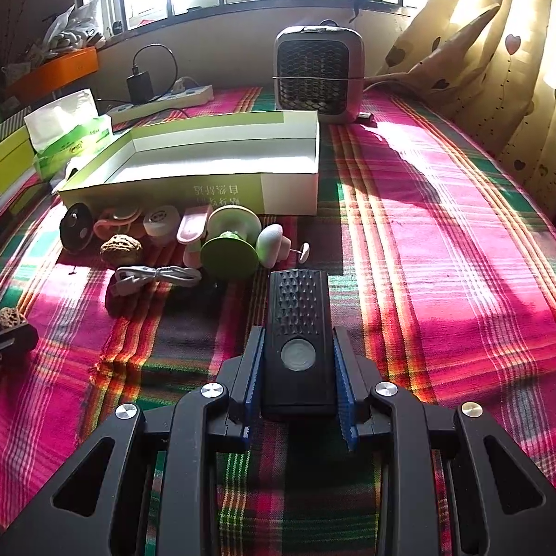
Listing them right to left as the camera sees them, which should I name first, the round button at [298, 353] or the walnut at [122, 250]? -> the round button
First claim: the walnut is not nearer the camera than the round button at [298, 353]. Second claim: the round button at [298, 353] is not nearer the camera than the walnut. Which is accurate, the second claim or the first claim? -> the first claim
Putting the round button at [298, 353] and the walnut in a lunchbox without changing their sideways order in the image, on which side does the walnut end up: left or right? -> left
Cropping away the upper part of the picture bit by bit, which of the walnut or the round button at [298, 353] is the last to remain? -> the round button
